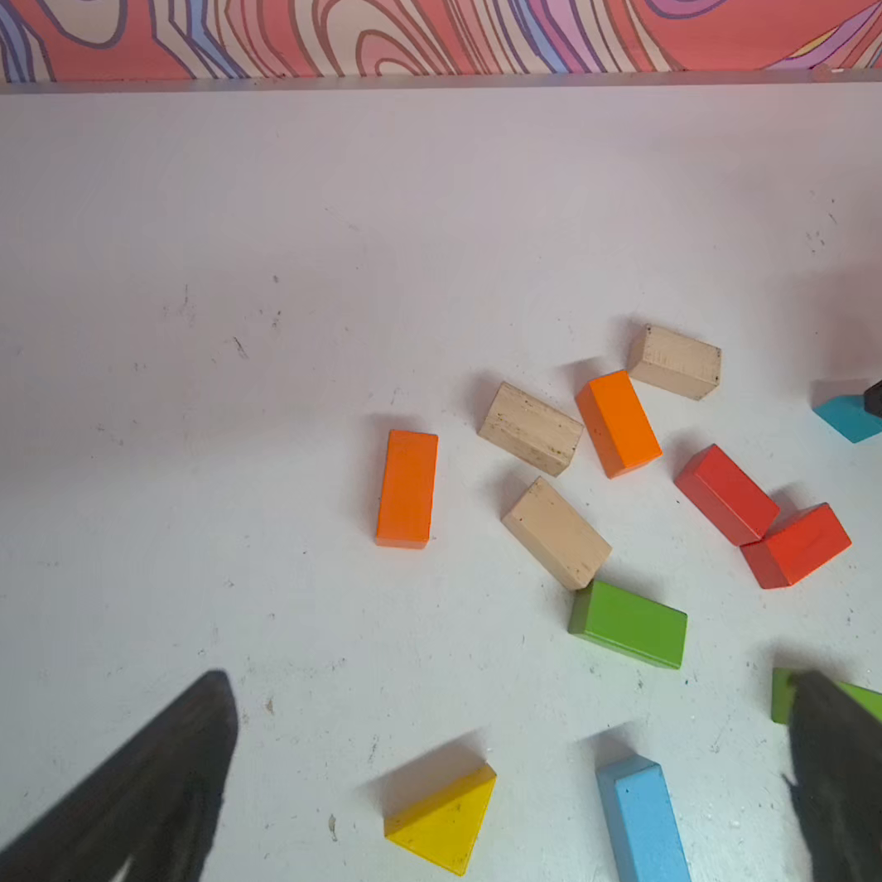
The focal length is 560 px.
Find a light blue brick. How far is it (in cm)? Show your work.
Position in the image: (647, 845)
Edge pixels: (610, 836), (675, 821)
Apparent span = sqrt((675 - 610)^2 + (836 - 821)^2) = 67 px
True span: about 3.4 cm
Distance = focal length * true span / apparent span = 560 * 3.4 / 67 = 28.4 cm
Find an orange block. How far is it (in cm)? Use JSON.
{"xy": [410, 452], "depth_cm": 32.6}
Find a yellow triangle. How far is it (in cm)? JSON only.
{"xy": [437, 825], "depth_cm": 26.6}
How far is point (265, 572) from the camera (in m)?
0.313
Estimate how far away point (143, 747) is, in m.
0.075
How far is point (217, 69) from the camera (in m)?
0.445
